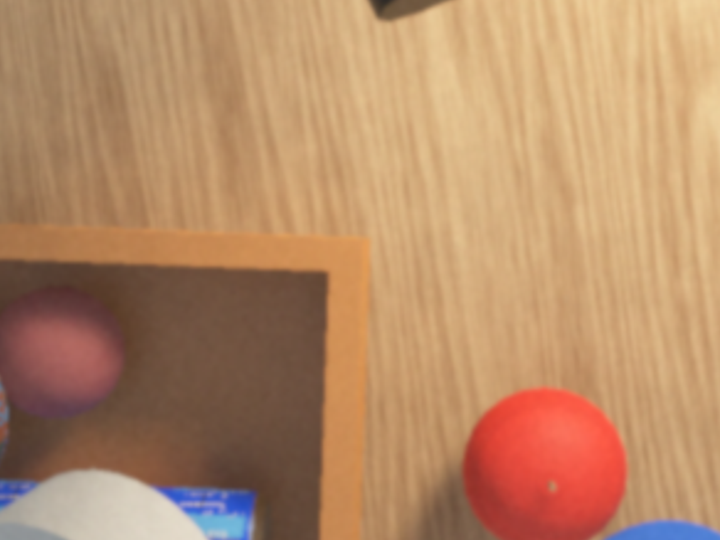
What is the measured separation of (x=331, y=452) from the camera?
574 mm

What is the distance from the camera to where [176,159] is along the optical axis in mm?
649

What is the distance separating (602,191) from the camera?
64.1cm

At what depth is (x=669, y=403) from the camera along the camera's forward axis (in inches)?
25.28

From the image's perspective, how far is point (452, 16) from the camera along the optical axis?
2.105ft

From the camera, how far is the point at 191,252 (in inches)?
22.62

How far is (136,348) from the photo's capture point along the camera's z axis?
2.130 feet

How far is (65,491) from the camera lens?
54.7 cm

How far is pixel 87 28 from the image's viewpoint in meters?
0.649
